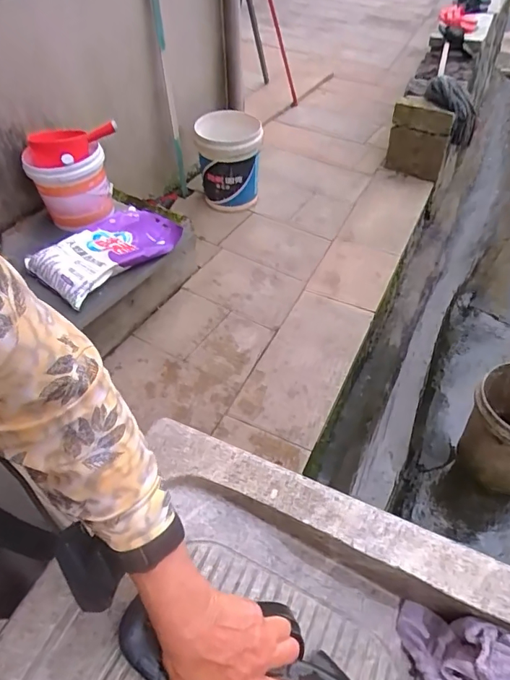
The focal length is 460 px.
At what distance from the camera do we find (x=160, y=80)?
197.9 cm

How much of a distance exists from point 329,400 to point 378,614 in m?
1.040

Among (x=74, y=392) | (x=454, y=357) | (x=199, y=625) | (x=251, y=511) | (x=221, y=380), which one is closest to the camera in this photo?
(x=74, y=392)

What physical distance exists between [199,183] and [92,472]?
2256 millimetres

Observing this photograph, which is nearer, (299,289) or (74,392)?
(74,392)

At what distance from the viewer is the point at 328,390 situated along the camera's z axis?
1570mm

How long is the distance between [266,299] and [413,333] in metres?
0.900

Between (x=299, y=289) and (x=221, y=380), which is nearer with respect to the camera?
(x=221, y=380)

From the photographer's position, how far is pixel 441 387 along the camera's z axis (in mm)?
1963

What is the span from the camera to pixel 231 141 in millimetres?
1957

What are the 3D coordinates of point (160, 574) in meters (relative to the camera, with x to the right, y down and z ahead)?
(-0.079, 0.196, 0.385)

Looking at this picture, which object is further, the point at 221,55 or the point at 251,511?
the point at 221,55

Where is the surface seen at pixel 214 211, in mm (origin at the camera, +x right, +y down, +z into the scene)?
(-189, -604, 2177)

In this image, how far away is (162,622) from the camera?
38.5 cm

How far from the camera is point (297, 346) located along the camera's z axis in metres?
1.727

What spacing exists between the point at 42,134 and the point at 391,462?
173.7 cm

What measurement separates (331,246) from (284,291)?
344mm

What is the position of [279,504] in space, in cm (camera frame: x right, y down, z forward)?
(2.8, 18.8, 52.9)

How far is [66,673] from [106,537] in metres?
0.181

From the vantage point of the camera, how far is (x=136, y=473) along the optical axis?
1.232ft

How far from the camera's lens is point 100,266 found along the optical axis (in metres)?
1.446

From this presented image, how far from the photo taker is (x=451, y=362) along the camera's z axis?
204.9cm

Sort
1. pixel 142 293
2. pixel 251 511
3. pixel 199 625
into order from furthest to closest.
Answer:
1. pixel 142 293
2. pixel 251 511
3. pixel 199 625
